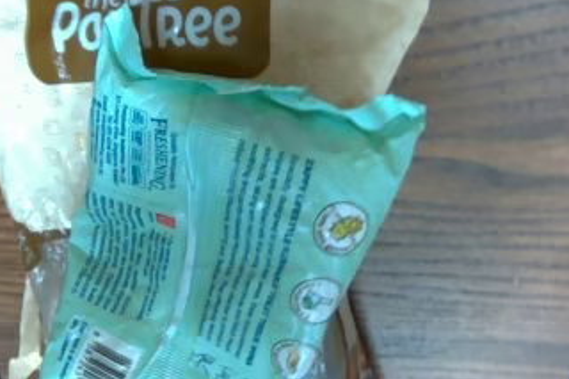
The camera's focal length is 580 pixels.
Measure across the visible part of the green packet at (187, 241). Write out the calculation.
Real size ≈ 7.0 cm
Edge pixels: (83, 208), (343, 292)
Apparent size = √((343 − 83)² + (292 − 208)²) = 273 px
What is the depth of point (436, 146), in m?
0.18
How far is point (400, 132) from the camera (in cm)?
12.9
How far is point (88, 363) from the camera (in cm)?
16.1
